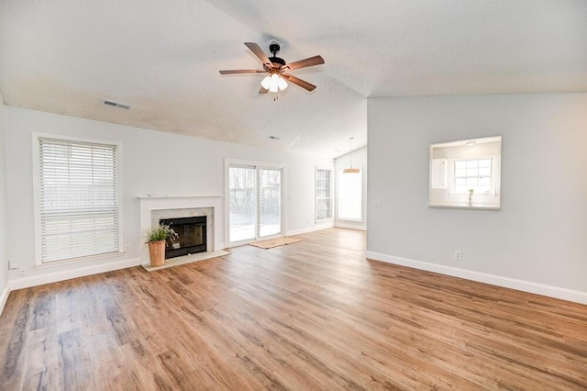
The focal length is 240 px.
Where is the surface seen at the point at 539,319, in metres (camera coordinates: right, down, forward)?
(2.59, 1.31, 2.54)

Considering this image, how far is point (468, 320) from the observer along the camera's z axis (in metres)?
2.53

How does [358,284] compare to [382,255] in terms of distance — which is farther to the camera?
[382,255]

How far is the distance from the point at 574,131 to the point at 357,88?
280 cm

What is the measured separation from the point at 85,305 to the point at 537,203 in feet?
19.2

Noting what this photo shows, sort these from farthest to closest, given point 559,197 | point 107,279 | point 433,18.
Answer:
point 107,279
point 559,197
point 433,18

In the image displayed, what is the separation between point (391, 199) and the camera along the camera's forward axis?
4465 mm

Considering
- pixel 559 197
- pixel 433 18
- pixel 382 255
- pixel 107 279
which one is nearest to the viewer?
pixel 433 18

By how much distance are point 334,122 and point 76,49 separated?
172 inches

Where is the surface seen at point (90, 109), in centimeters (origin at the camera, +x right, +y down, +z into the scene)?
(-308, -130, 366)

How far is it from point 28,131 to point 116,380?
3.78 m

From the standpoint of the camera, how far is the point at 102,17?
223cm

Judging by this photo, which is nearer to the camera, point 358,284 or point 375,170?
point 358,284

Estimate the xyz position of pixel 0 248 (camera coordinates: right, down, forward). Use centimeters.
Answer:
(-350, 63, 289)

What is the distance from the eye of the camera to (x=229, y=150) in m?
5.79

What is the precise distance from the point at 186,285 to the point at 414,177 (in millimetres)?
4053

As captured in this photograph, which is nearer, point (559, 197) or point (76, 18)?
point (76, 18)

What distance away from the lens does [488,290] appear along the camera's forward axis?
3266 millimetres

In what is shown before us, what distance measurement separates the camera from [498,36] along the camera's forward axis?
205 centimetres

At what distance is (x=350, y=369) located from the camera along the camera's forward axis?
1.85m

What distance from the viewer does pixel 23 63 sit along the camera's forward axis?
2.62 m

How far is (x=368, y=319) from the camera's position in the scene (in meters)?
2.54

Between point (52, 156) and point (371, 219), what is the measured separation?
212 inches
